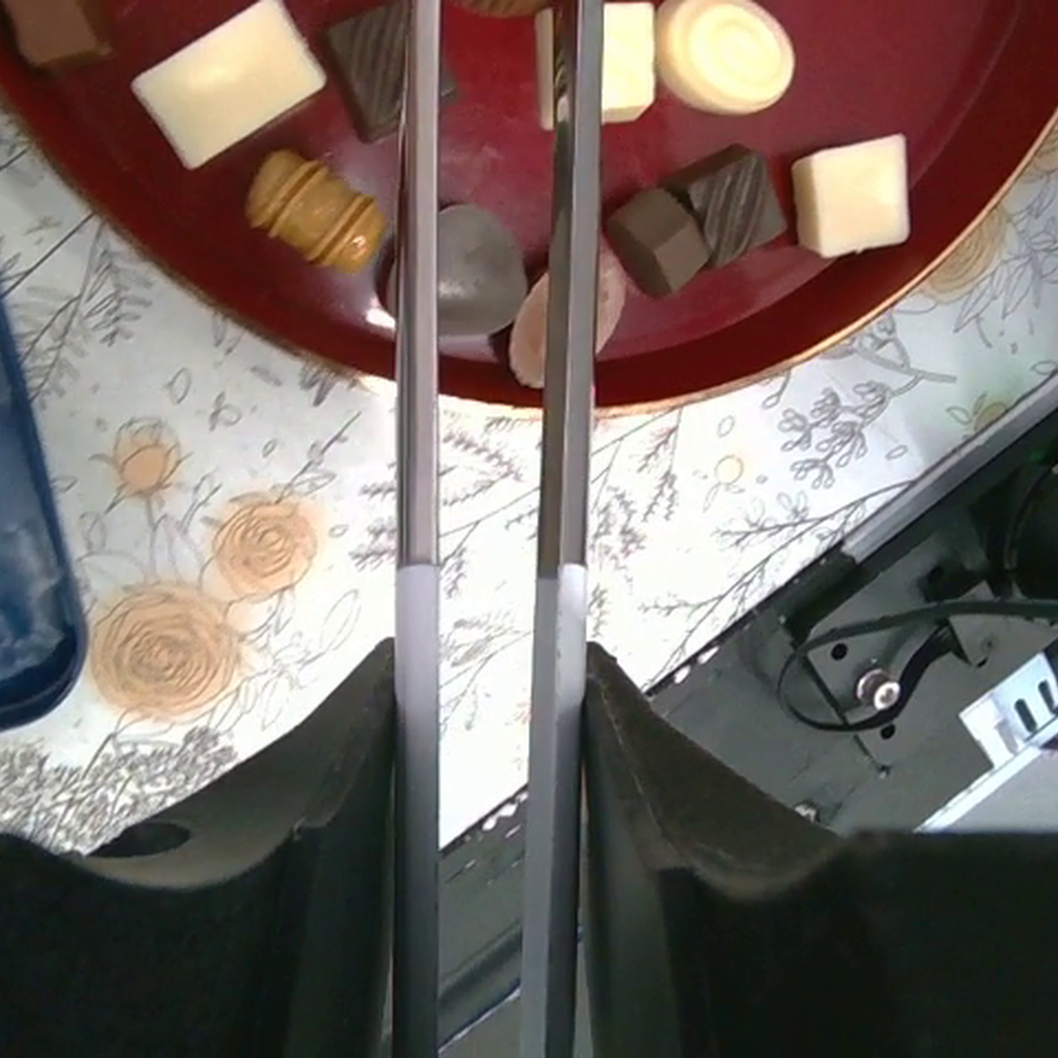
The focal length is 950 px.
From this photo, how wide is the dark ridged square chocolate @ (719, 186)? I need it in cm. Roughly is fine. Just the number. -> 2
